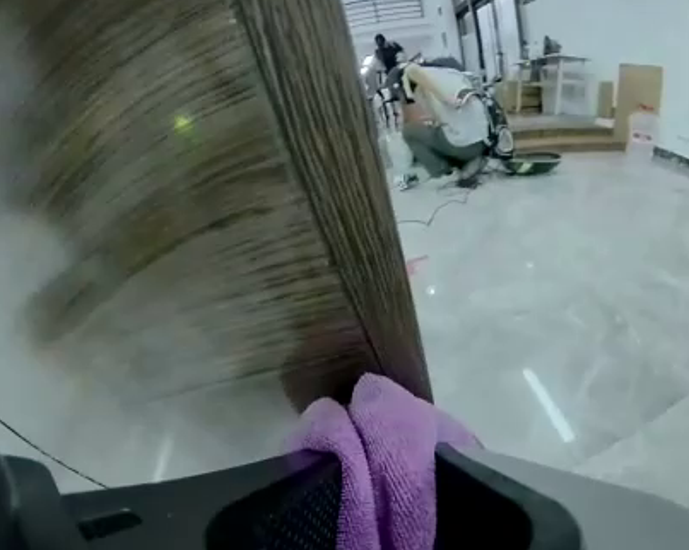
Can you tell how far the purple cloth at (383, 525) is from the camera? roughly 2.8 in
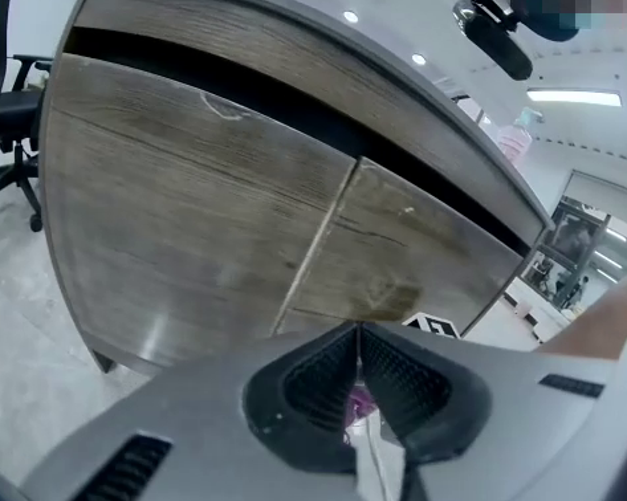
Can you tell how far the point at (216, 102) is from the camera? roughly 5.3 in
